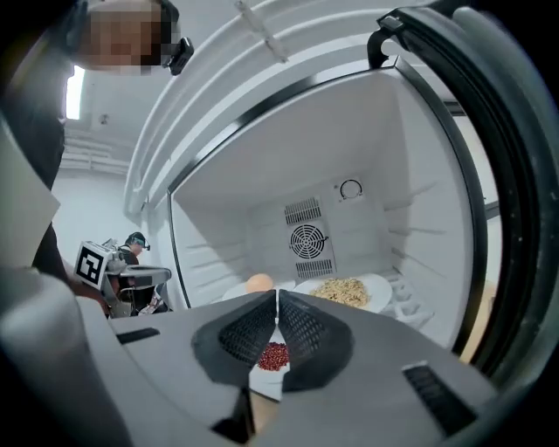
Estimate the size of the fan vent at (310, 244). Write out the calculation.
True span: about 8.2 cm
Edge pixels: (295, 229), (319, 253)
Span in the image = sqrt((319 - 295)^2 + (253 - 229)^2) = 34 px
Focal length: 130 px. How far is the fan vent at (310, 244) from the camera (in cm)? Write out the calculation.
Depth = focal length * true span / span in the image = 130 * 8.2 / 34 = 31.4 cm
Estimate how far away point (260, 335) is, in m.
0.079
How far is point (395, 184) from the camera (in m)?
0.141
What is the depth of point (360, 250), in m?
0.255
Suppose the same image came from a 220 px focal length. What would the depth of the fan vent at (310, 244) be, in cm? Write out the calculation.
Depth = focal length * true span / span in the image = 220 * 8.2 / 34 = 53.1 cm
